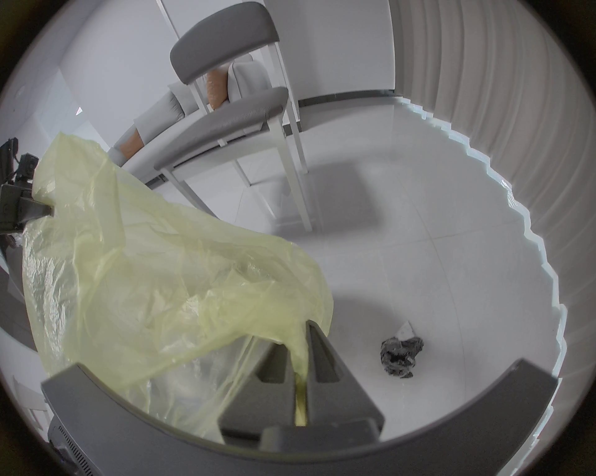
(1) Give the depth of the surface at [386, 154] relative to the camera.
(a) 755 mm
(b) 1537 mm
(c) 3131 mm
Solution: a
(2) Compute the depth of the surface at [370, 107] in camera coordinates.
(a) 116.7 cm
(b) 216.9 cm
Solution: a
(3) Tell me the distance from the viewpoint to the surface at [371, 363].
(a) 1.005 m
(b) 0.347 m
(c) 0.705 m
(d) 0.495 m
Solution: b
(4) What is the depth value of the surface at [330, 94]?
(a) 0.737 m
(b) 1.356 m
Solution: b
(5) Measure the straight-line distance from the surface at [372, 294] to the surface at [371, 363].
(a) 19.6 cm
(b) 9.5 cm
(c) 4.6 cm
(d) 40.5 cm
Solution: a
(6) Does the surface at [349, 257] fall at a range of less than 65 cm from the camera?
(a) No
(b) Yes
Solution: b
